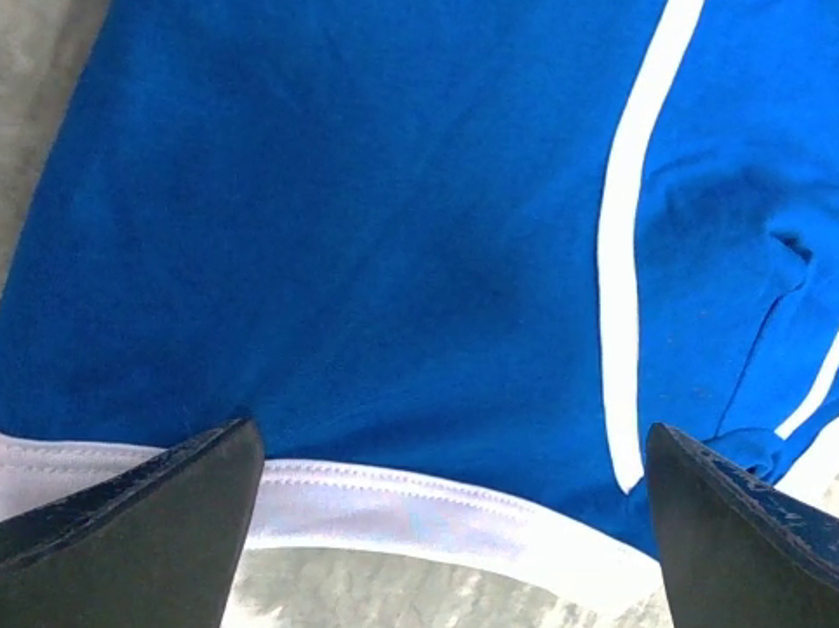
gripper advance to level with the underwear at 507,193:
1.8 inches
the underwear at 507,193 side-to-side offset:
0.5 inches right
